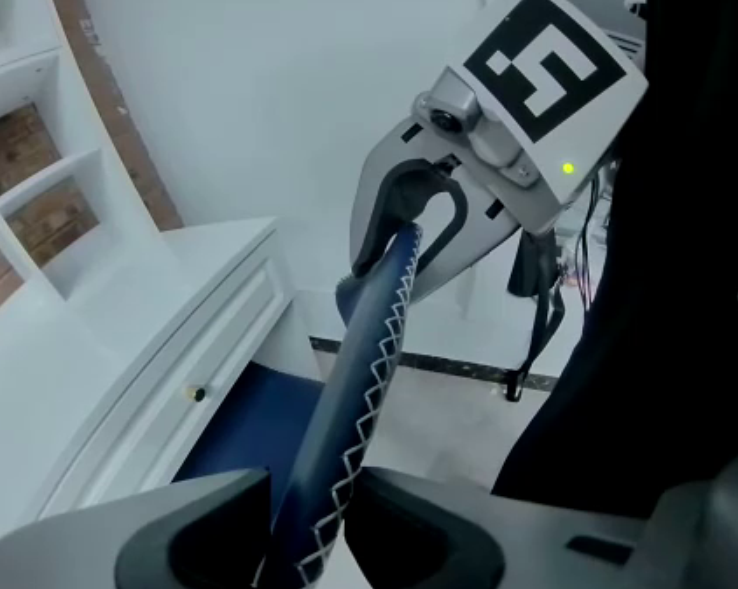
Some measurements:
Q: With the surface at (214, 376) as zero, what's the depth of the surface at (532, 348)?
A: 511 millimeters
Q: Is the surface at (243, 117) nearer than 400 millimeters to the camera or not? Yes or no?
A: no
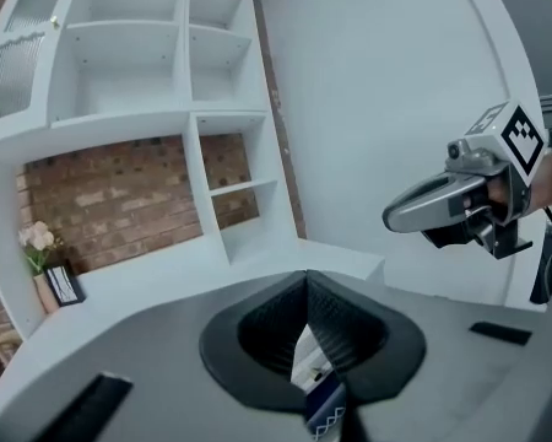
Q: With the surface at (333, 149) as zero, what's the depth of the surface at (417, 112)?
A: -367 millimeters
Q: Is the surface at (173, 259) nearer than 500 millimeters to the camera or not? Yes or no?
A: no
